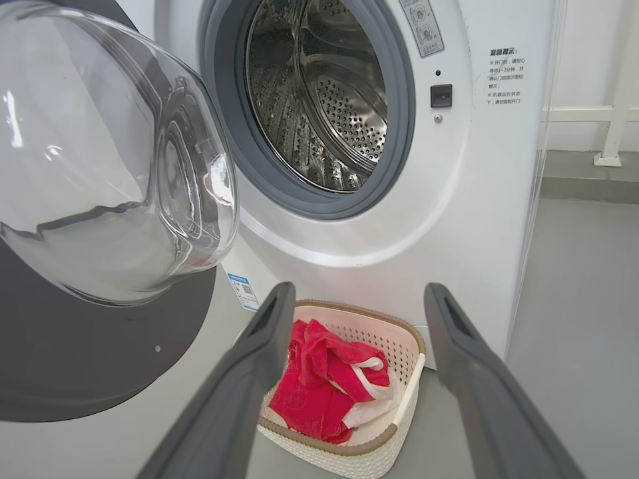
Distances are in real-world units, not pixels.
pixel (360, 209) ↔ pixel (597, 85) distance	95.9 cm
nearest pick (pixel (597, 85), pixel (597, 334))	pixel (597, 334)
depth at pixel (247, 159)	54.7 cm
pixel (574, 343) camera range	55.4 cm
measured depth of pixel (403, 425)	40.4 cm
